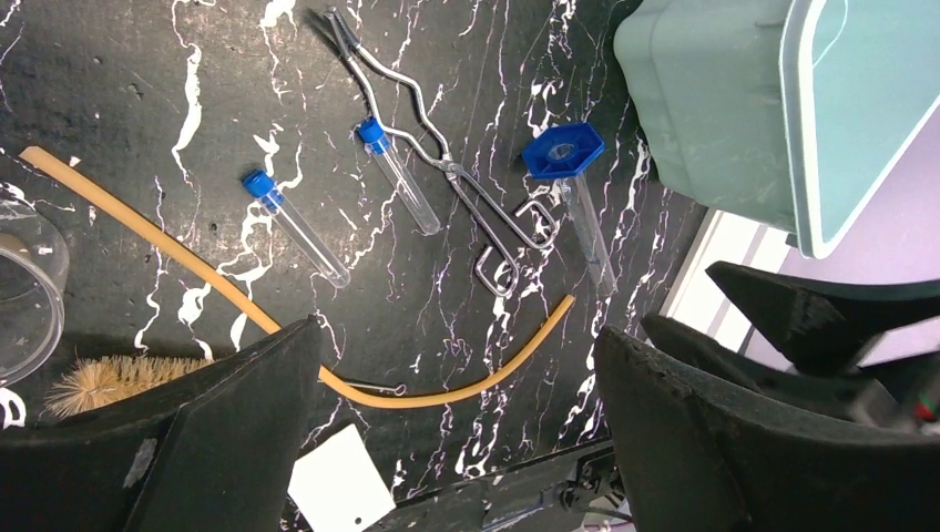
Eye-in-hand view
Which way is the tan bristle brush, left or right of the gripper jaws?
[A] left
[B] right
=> A
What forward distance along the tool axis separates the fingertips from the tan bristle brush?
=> 21 mm
